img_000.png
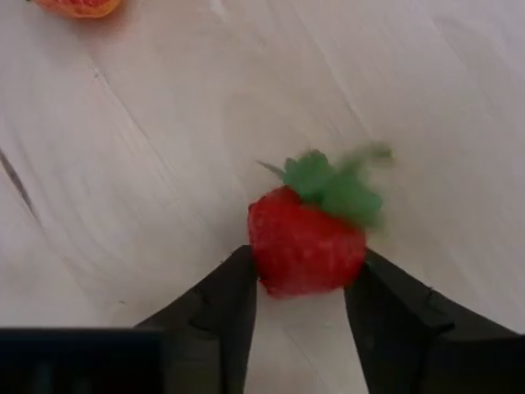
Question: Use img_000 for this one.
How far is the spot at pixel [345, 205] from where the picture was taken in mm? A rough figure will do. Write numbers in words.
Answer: Ninety-seven millimetres

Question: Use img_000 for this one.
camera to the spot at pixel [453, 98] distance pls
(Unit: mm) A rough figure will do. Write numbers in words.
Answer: One hundred eight millimetres

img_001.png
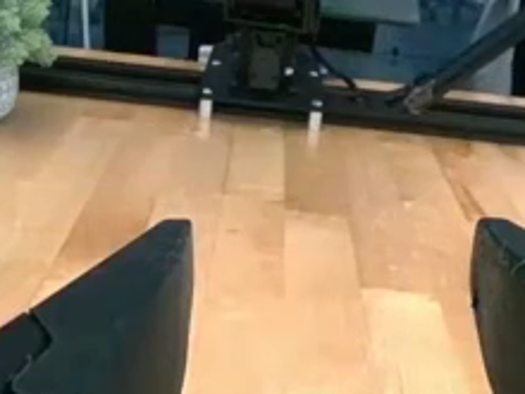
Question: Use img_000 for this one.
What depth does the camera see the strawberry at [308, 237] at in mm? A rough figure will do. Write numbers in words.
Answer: Eighty-eight millimetres

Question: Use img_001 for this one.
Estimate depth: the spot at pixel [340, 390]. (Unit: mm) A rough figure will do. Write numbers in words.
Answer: Three hundred ninety-five millimetres

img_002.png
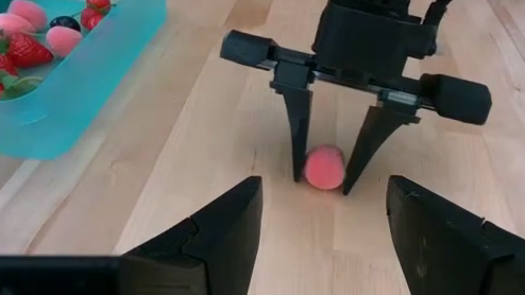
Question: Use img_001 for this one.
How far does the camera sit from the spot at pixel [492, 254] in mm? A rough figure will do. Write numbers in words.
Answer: Ninety-seven millimetres

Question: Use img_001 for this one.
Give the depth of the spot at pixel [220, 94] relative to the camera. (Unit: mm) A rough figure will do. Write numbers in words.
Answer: Seven hundred fifty-six millimetres

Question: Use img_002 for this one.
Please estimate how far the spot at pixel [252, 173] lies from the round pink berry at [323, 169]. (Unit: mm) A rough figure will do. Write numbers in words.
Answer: Fifty-six millimetres

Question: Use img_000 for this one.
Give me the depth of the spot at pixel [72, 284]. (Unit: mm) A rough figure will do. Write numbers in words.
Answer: One hundred fourteen millimetres

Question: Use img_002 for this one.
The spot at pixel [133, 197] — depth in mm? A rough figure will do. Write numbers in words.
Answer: Two hundred fifty-six millimetres

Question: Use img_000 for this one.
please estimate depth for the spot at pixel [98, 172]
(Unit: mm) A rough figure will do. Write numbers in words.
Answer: One hundred fourteen millimetres

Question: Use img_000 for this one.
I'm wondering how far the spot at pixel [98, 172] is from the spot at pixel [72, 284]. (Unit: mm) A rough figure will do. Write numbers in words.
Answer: Thirty-seven millimetres

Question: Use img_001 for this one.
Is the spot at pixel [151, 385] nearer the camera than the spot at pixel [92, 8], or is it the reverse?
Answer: The spot at pixel [151, 385]

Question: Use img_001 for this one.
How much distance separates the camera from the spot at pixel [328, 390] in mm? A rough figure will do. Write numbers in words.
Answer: Three hundred ninety-four millimetres

